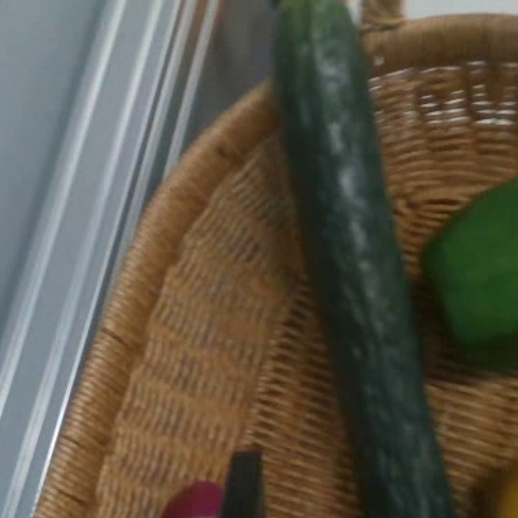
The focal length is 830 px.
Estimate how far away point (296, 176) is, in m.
0.322
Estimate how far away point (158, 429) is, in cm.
36.2
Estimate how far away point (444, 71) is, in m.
0.368
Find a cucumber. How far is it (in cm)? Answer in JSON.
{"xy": [359, 280], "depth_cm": 31.0}
